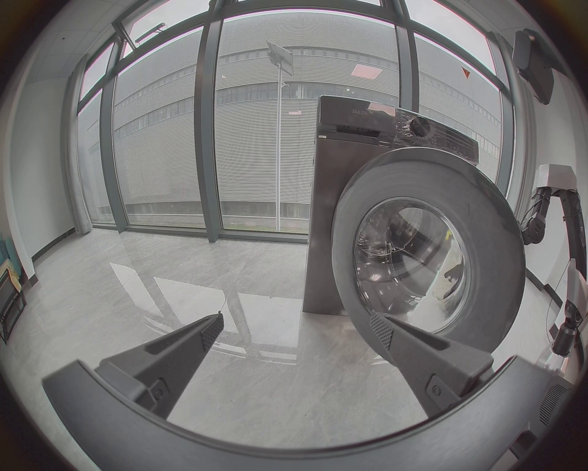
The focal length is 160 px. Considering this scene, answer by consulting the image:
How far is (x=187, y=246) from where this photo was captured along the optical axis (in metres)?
1.191

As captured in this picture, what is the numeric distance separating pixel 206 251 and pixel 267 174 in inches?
29.56

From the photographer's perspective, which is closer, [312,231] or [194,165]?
[312,231]

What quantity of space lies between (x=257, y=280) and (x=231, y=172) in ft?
2.761

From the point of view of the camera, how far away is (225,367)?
1.497ft

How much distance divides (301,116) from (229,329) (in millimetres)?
1314

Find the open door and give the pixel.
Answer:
(428, 245)

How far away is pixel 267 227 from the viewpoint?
134.9 centimetres

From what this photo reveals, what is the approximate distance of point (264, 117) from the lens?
95.8cm

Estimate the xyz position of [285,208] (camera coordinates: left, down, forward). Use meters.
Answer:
(0.062, -0.215, 1.257)

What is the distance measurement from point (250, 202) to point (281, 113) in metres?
0.715

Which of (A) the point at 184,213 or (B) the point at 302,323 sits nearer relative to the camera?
(B) the point at 302,323

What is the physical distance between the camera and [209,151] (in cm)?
103.1

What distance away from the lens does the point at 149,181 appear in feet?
3.903

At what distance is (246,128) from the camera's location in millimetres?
1001

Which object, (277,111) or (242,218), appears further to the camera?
(242,218)

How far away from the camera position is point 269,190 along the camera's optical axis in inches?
47.44

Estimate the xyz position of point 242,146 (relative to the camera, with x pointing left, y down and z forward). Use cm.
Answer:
(38.3, -65.9, 106.3)
